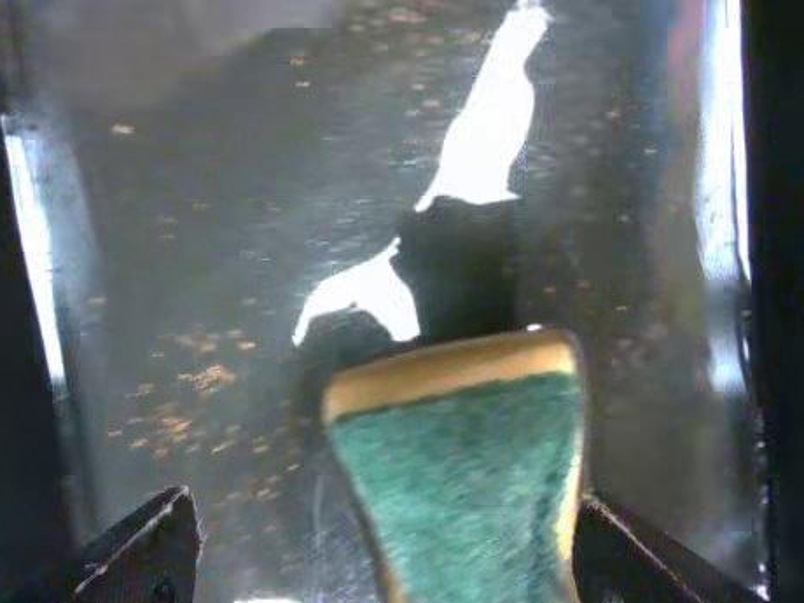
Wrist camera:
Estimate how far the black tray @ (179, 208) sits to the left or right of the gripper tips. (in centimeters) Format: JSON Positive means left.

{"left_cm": 5.0}

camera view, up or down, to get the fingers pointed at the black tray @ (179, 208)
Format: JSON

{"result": "up"}

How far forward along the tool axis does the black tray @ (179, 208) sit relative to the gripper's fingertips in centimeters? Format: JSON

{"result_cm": 6.5}

